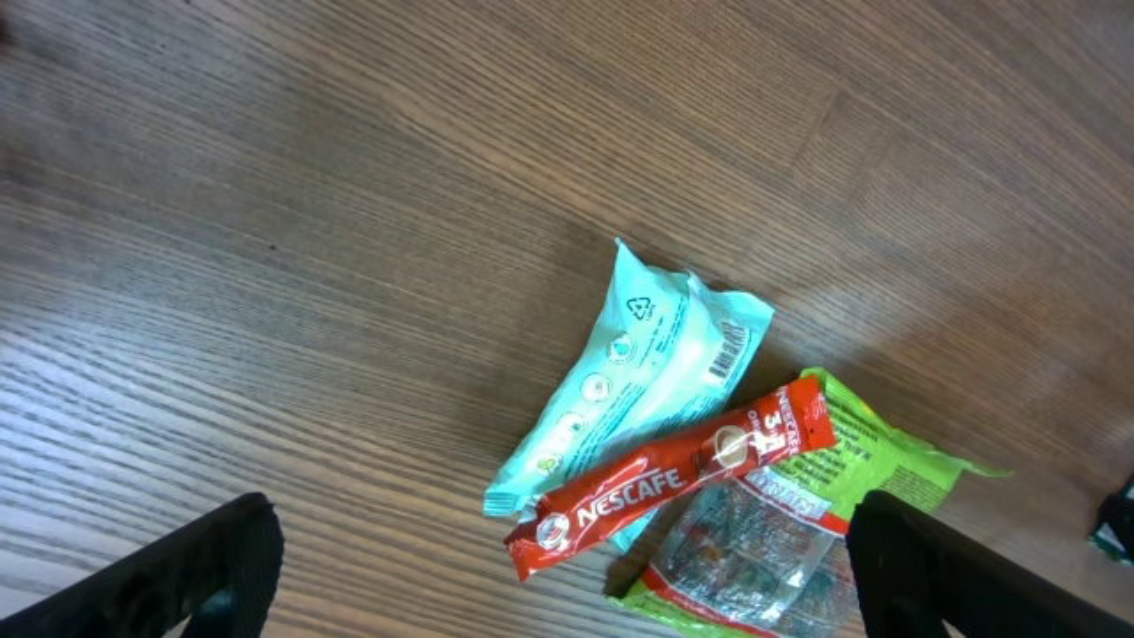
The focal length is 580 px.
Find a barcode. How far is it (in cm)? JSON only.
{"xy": [734, 334], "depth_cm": 24.1}
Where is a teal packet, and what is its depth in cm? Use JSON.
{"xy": [656, 374], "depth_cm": 23.0}
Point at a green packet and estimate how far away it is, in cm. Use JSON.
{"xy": [746, 576], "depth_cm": 28.9}
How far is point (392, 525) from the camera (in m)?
0.259
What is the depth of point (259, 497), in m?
0.091
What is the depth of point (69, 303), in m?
0.203
